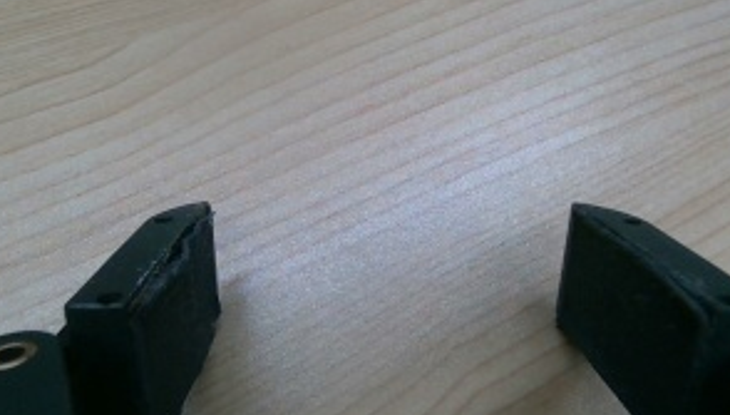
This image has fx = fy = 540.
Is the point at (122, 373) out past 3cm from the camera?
Yep

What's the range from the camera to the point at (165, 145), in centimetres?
12.3

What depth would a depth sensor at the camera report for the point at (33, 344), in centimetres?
6.1

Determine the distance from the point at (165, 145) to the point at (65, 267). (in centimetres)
3.5

